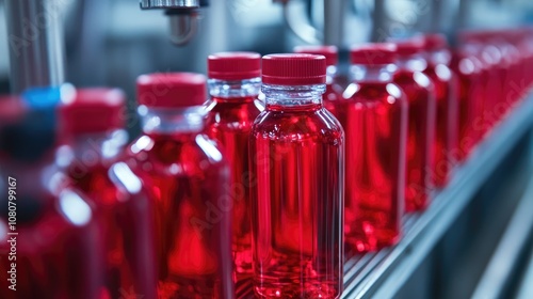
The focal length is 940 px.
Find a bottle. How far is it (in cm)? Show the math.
Pixel: (236, 138)
Edges: (231, 52), (242, 279)
Size in the image = sqrt((242 - 231)**2 + (279 - 52)**2) = 227 px
Actual size ~ 15.7 cm
Distance from the camera = focal length * actual size / size in the image = 940 * 15.7 / 227 = 65.0 cm
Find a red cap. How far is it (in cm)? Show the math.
Pixel: (172, 90)
Edges: (136, 89), (206, 88)
Size in the image = sqrt((206 - 136)**2 + (89 - 88)**2) = 70 px
Actual size ~ 4.0 cm
Distance from the camera = focal length * actual size / size in the image = 940 * 4.0 / 70 = 53.7 cm
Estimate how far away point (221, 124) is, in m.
0.649
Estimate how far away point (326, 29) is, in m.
0.874
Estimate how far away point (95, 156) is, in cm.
49.2
